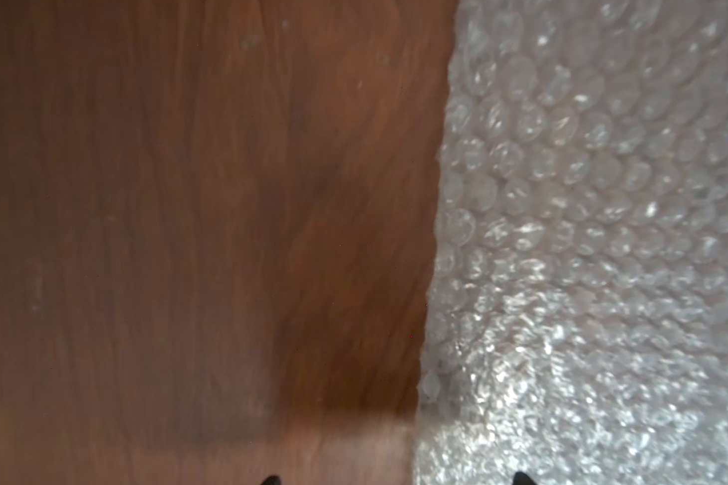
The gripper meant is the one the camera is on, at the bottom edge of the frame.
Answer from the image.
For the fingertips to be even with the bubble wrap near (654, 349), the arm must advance one inch.
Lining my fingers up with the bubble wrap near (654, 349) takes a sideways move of three inches to the right.
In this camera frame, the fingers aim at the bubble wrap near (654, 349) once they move up.
